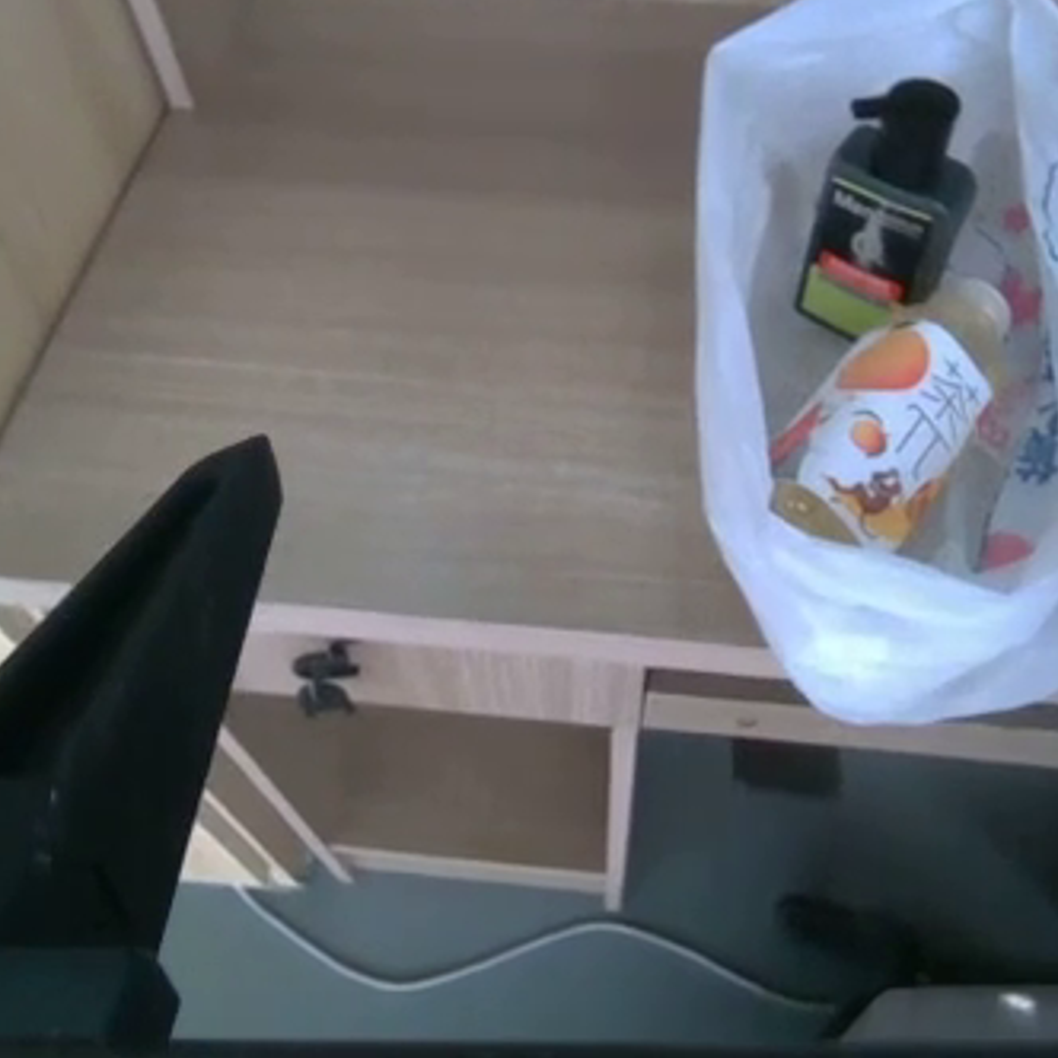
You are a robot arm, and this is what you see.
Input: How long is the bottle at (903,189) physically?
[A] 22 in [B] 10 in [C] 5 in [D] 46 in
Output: C
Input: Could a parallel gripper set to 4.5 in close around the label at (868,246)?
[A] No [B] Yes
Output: B
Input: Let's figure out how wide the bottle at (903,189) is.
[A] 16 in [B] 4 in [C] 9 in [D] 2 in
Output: D
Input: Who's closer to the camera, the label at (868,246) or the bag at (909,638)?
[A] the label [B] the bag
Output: B
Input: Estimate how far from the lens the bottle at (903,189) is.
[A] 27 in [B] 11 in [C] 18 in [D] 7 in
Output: C
